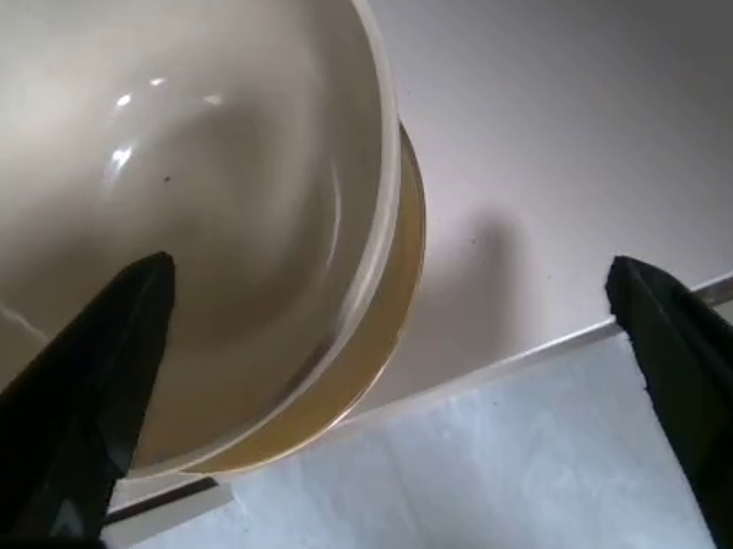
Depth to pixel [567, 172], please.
The z-distance from the camera to pixel [567, 172] is 19.0 centimeters.
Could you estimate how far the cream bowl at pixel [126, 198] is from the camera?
The z-distance from the camera to the cream bowl at pixel [126, 198] is 18.0 centimeters.
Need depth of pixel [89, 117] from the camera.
The distance from the camera to pixel [89, 117] is 17.3 centimeters.
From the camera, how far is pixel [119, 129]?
Relative to the camera, pixel [119, 129] sits at a depth of 17.7 centimeters.
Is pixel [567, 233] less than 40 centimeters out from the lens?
Yes.
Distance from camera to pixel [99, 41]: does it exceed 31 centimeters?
No.
